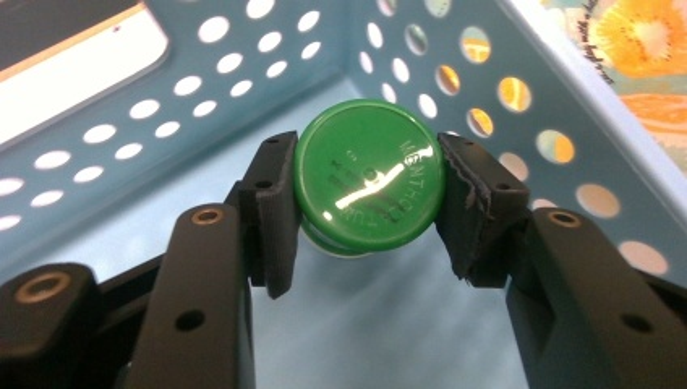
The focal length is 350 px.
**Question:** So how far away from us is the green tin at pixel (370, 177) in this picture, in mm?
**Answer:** about 83 mm

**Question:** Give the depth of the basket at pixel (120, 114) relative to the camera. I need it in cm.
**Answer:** about 10.4 cm

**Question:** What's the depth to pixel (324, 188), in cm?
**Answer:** about 8.2 cm

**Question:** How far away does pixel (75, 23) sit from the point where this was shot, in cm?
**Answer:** about 15.1 cm

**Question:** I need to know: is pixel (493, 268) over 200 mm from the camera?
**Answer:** nope

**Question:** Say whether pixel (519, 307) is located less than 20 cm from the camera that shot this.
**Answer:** yep

